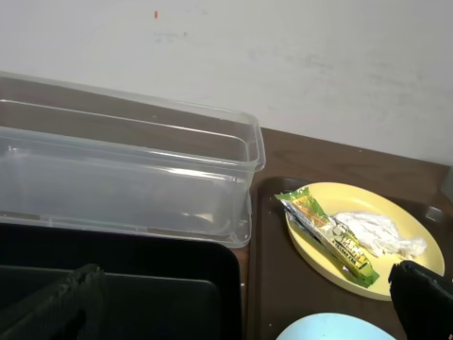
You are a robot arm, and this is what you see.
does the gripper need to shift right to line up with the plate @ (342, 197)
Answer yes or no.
Yes
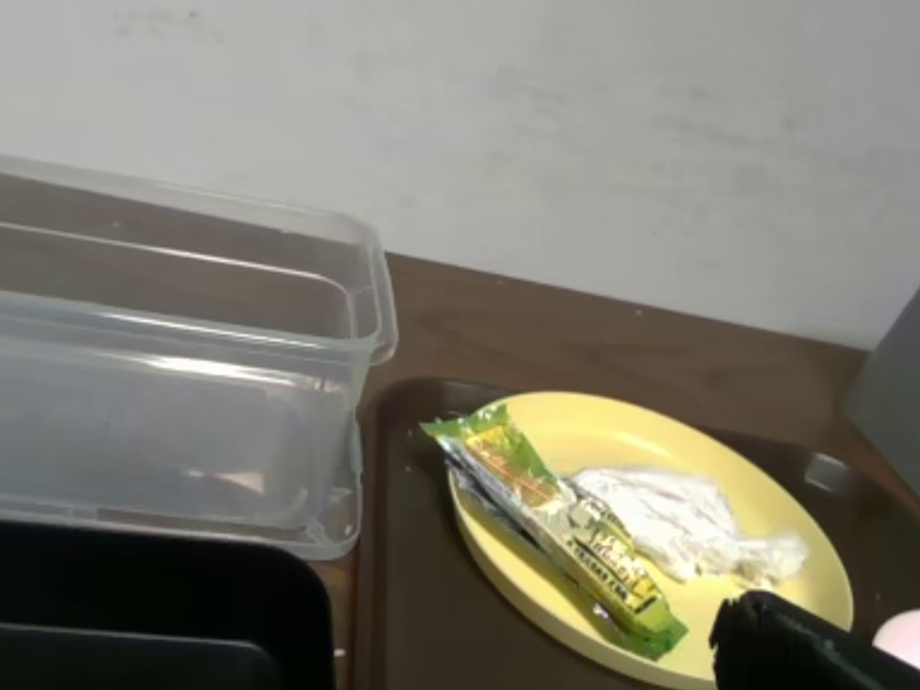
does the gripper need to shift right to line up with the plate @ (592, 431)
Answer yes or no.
Yes
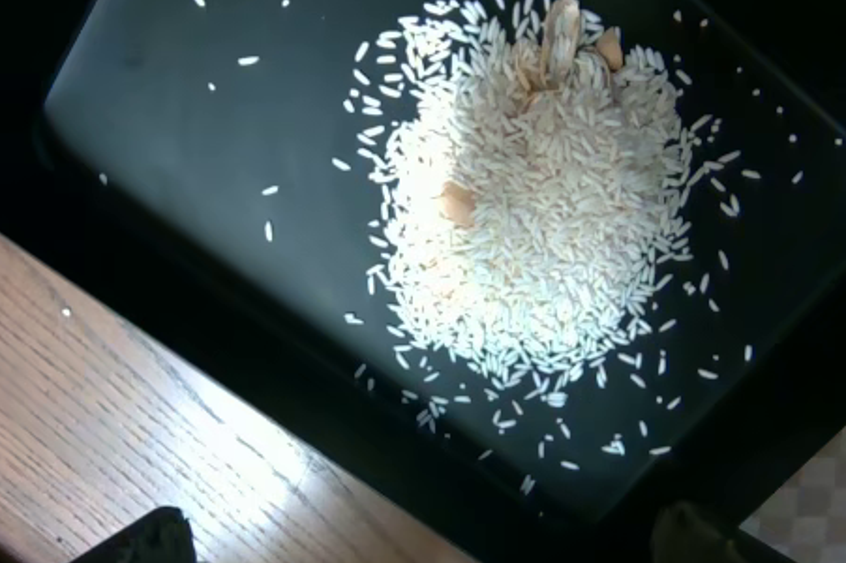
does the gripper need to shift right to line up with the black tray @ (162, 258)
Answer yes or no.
No
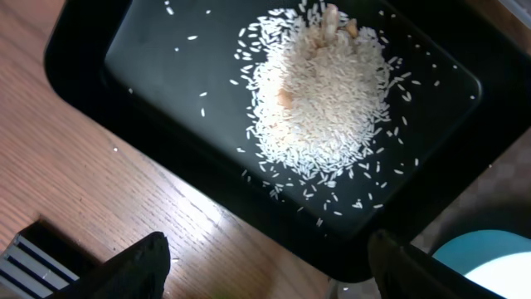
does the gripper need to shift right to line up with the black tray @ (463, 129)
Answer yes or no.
Yes
